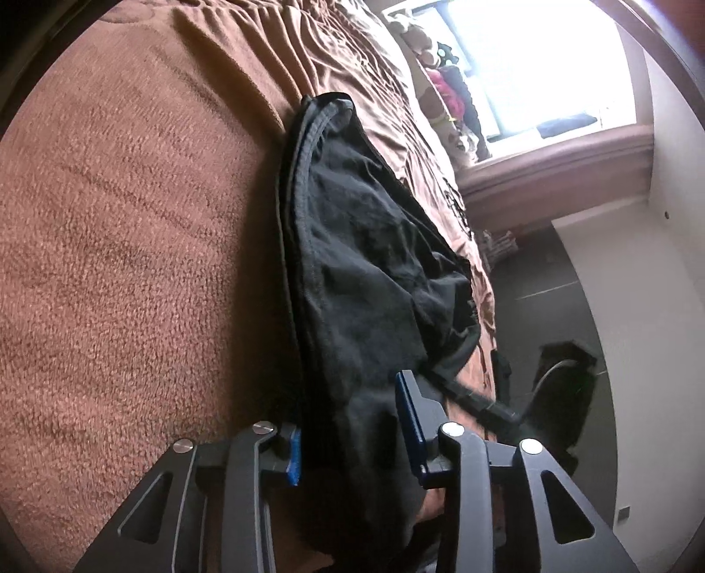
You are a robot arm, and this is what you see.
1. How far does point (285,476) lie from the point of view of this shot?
The depth is 6.3 centimeters.
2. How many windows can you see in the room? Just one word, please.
One
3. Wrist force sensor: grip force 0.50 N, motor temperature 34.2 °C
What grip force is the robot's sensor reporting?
The sensor is reporting a grip force of 0.50 N.
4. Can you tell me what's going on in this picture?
A robot gripper is positioned over a piece of black cloth on a soft brownish covering, in a room with a bright window.
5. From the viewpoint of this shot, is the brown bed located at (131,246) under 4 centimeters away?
No
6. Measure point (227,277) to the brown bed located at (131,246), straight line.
Around 4.0 centimeters.
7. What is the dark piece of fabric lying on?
It is lying on a brownish-orange blanket.
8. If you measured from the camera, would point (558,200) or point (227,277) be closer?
Point (227,277), by the look of it.
